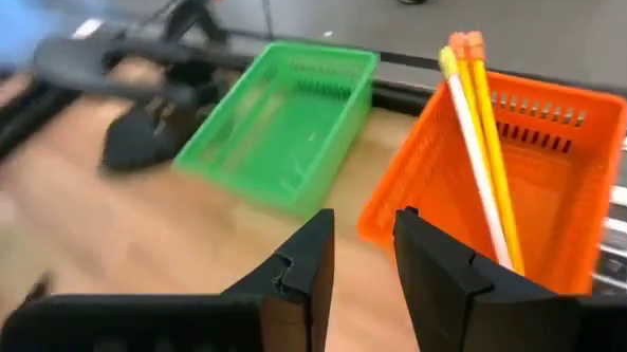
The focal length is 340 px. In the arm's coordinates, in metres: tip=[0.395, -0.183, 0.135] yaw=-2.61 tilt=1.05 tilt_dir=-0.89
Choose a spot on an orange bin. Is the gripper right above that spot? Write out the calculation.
Orange bin: at (560, 123)
Going straight down, the gripper lands at: (406, 326)
Gap right in the picture ~ 0.125 m
Gap up in the picture ~ 0.117 m
Picture right, in the arm's axes = (cos(yaw), sin(yaw)) = (cos(-2.61), sin(-2.61)) = (-0.862, -0.507)
Picture up, in the arm's axes = (-sin(yaw), cos(yaw)) = (0.507, -0.862)
Move = gap right * picture right + gap up * picture up = 0.125 * (-0.862, -0.507) + 0.117 * (0.507, -0.862) = (-0.048, -0.164) m
Goal = tip + move = (0.395, -0.183) + (-0.048, -0.164) = (0.347, -0.347) m
Length of the move = sqrt((-0.048)**2 + (-0.164)**2) = 0.171 m
Lined up (within 0.02 m)? 0.171 >= 0.02, so no
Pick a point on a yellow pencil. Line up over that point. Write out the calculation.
Yellow pencil: at (476, 41)
Going straight down, the gripper lands at: (406, 326)
Gap right in the picture ~ 0.078 m
Gap up in the picture ~ 0.171 m
Picture right, in the arm's axes = (cos(yaw), sin(yaw)) = (cos(-2.61), sin(-2.61)) = (-0.862, -0.507)
Picture up, in the arm's axes = (-sin(yaw), cos(yaw)) = (0.507, -0.862)
Move = gap right * picture right + gap up * picture up = 0.078 * (-0.862, -0.507) + 0.171 * (0.507, -0.862) = (0.019, -0.187) m
Goal = tip + move = (0.395, -0.183) + (0.019, -0.187) = (0.414, -0.370) m
Length of the move = sqrt(0.019**2 + (-0.187)**2) = 0.188 m
Lined up before the move (within 0.02 m)? 0.188 >= 0.02, so no
